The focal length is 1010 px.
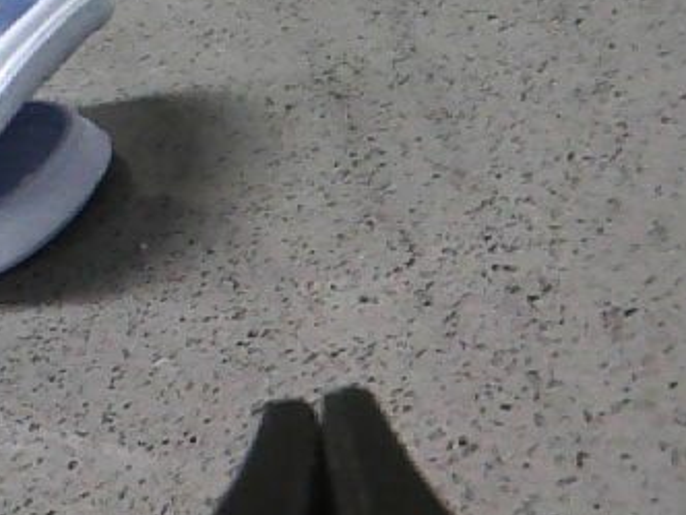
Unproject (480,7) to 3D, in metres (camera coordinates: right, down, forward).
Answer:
(0.046, -0.084, 0.337)

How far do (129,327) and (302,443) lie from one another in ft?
0.659

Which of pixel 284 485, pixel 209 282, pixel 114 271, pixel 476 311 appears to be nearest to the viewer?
pixel 284 485

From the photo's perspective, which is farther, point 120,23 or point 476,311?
point 120,23

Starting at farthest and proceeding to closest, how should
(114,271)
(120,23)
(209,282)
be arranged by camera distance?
(120,23) > (114,271) > (209,282)

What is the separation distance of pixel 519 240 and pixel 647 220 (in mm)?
31

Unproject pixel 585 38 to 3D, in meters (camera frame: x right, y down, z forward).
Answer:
(0.073, -0.066, 0.302)

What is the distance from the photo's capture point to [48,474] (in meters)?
0.265

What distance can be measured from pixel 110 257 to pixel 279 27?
118mm

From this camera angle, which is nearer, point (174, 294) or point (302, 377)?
point (302, 377)

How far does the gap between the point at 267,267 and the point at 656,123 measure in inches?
4.42

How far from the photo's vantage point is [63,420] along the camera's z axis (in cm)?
27.7

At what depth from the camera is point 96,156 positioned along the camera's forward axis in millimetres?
340

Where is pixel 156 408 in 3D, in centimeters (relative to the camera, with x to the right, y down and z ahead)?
(-4.9, 3.9, 26.6)

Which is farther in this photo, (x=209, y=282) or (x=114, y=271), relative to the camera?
(x=114, y=271)

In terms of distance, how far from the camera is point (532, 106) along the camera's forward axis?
0.290m

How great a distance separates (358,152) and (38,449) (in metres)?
0.125

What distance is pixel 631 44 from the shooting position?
0.291 metres

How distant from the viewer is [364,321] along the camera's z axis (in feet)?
0.845

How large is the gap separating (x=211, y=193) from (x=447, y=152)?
80mm

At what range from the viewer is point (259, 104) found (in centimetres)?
34.9

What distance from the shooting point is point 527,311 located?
239mm

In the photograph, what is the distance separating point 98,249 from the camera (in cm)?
32.7
